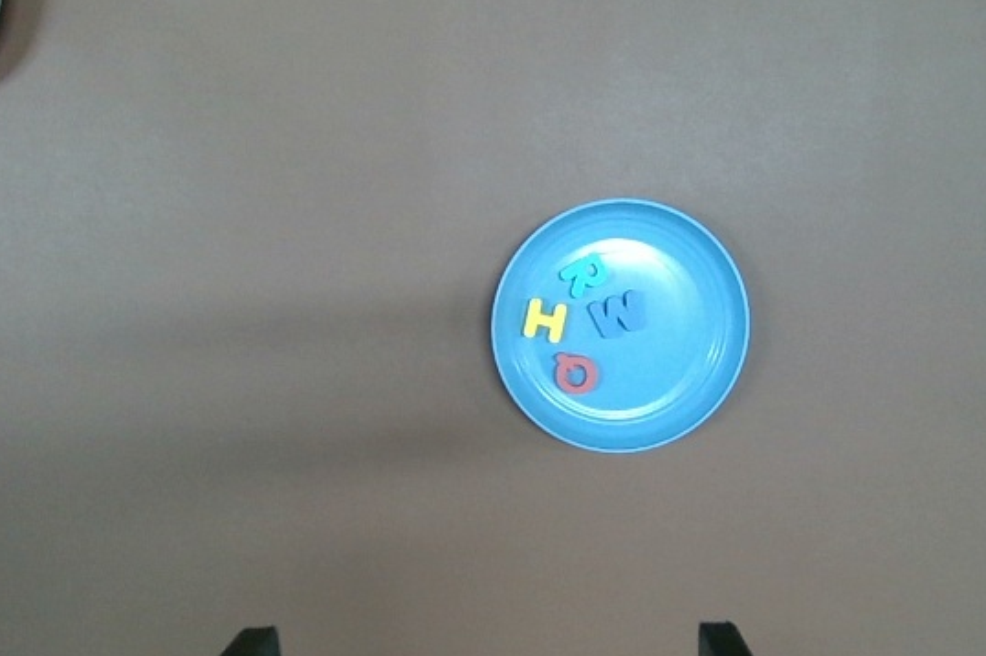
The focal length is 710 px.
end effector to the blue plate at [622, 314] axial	401 millimetres
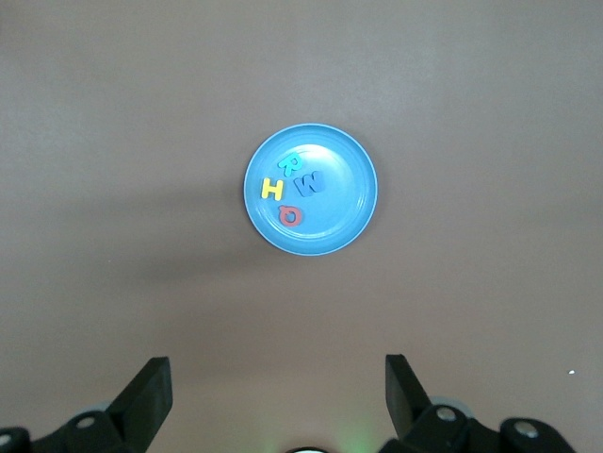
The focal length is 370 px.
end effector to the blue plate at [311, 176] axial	398 millimetres
